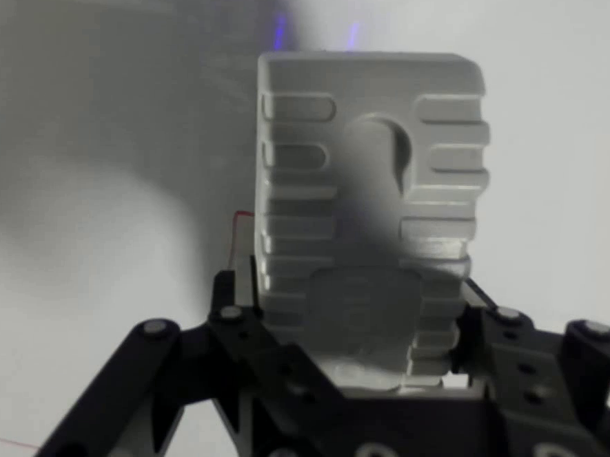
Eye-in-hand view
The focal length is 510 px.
Tell me how far it is between point 581,443 and point 30,196. (Unit: inches) Return JSON. -> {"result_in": 8.2}
what depth is the grey ribbed whiteboard eraser at 371,221 at
(Unit: inches) Return JSON. -> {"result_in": 5.0}
I want to know how far point 30,196 is from the camera. (Unit: inches) Return JSON. -> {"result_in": 8.1}
Distance of point 575,383 from the lens? (Unit: inches) Return JSON. -> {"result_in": 5.0}
For point 581,443 and point 111,3, whose distance to the camera is larger? Return JSON. -> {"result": "point 111,3"}
Need depth of point 218,216 from the camera. (Unit: inches) Return JSON. -> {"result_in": 8.6}
